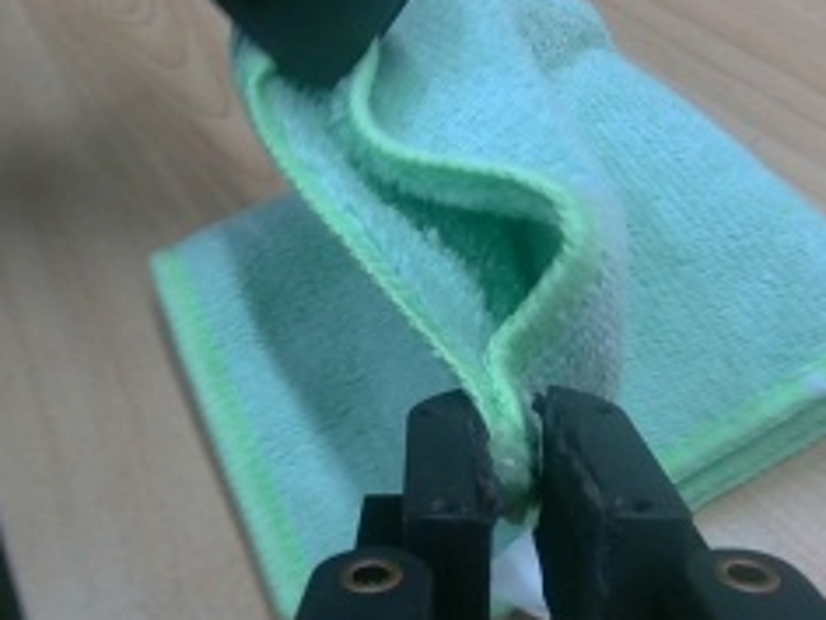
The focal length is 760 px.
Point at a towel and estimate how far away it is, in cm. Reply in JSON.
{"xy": [530, 236], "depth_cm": 9.4}
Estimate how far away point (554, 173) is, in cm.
9.2
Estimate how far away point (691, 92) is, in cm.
21.0
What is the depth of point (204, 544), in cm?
15.8
